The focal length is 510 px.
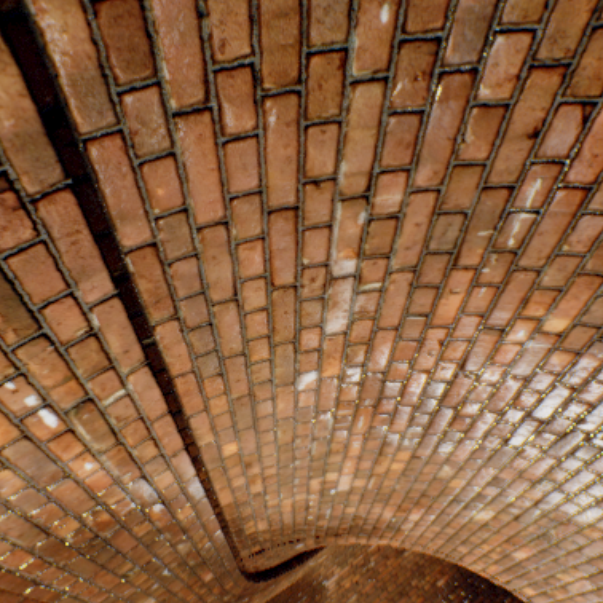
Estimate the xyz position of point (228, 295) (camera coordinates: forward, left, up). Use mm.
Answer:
(1511, 221, 13)

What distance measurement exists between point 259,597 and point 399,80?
19.1 feet

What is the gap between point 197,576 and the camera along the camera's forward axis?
3251 millimetres

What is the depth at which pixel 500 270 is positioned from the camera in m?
1.63

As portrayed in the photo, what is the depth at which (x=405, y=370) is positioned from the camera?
83.1 inches

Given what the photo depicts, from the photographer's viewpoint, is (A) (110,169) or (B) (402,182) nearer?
(A) (110,169)

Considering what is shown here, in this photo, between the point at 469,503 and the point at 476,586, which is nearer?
the point at 469,503

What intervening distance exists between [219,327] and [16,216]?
0.82 m

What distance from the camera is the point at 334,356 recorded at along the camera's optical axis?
1.96 meters

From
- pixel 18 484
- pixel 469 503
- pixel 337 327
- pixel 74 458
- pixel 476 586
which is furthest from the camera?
pixel 476 586

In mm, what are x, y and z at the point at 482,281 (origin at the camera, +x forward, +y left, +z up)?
(1674, -562, 57)

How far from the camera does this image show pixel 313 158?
122 cm

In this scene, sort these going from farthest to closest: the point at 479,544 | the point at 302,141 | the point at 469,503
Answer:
the point at 479,544 → the point at 469,503 → the point at 302,141

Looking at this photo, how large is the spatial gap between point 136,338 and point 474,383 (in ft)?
4.82

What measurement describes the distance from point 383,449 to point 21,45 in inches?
97.6

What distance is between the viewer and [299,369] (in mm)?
1981

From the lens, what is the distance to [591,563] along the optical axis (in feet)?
10.5

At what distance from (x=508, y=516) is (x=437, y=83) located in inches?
116

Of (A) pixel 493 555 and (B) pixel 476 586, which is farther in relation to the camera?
(B) pixel 476 586

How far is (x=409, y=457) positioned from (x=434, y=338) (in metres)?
1.20

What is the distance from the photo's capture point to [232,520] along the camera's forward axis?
10.6 feet

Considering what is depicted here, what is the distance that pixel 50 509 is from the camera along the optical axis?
156 centimetres

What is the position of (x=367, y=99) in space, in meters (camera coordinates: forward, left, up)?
(1.13, -0.14, 0.43)
